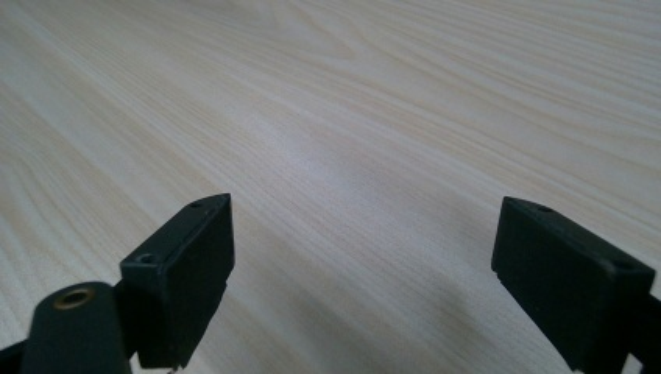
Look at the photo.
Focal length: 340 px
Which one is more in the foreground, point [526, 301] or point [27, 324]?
point [526, 301]

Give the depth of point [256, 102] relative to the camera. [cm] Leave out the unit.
17.5

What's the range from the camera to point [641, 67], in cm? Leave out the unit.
17.1

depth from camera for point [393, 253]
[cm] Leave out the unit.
12.9

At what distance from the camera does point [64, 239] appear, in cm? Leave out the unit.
14.1

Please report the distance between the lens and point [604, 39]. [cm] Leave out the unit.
18.4

